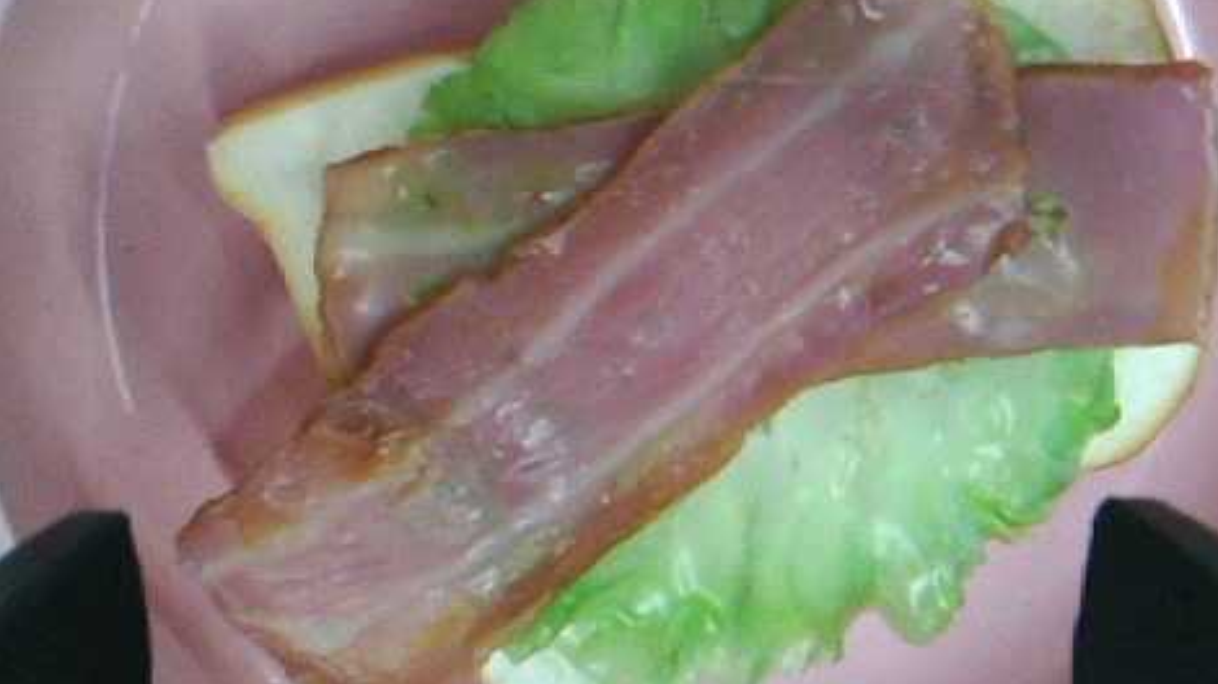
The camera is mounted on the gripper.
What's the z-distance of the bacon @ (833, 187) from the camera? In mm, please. ~174mm.
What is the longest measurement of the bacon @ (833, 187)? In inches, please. ~5.2in.
